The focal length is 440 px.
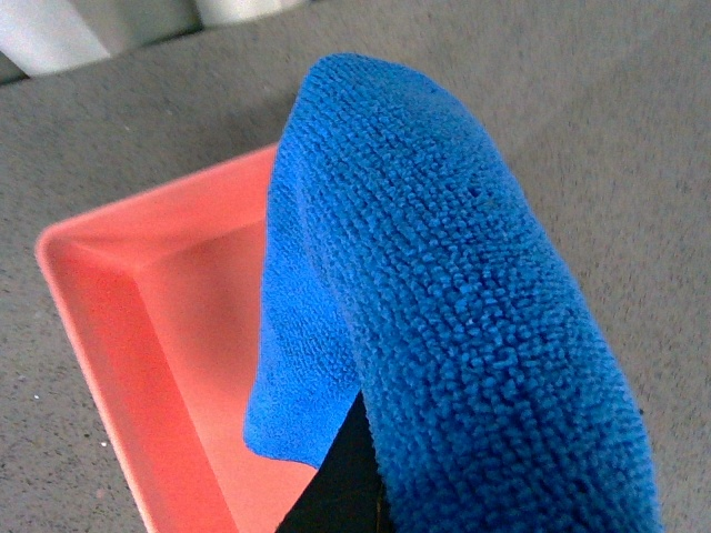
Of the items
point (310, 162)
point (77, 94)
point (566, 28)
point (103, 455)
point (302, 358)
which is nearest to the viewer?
point (310, 162)

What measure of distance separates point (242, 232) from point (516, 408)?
0.30 m

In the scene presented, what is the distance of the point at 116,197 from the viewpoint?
33.5 centimetres

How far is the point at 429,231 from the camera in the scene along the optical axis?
0.235 ft

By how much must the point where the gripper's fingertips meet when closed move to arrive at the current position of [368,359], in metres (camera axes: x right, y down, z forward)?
(-0.006, -0.009, -0.031)

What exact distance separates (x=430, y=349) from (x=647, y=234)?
40.0 centimetres

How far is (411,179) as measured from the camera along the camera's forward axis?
0.08m

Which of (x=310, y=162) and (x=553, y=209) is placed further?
(x=553, y=209)

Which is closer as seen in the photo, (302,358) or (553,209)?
(302,358)

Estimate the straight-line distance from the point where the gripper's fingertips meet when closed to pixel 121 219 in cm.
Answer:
21.4

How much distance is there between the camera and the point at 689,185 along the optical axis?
39.0 cm

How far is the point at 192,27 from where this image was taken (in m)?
0.35

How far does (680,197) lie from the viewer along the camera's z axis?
1.272 ft

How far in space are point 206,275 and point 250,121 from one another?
0.421 feet

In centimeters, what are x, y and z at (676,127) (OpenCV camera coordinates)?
(28.9, -13.1, 39.5)

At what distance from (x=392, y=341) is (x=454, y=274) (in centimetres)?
1.4

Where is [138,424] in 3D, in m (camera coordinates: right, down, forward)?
(-0.124, 0.088, 0.251)

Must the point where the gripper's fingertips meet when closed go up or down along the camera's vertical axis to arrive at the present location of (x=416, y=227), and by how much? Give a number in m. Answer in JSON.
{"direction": "up", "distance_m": 0.030}

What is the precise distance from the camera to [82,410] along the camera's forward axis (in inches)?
12.35

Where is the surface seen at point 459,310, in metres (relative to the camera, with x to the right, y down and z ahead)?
(0.015, 0.006, 0.066)

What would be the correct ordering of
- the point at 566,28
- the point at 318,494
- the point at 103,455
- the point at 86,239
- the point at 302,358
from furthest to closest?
the point at 566,28 → the point at 103,455 → the point at 86,239 → the point at 302,358 → the point at 318,494

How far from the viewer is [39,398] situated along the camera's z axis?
312 mm

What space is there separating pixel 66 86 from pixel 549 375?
1.343 feet

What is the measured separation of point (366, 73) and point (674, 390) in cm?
40.5

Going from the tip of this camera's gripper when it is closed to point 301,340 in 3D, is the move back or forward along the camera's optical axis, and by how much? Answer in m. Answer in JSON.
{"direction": "forward", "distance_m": 0.029}

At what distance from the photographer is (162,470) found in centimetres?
25.6

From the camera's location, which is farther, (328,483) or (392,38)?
(392,38)
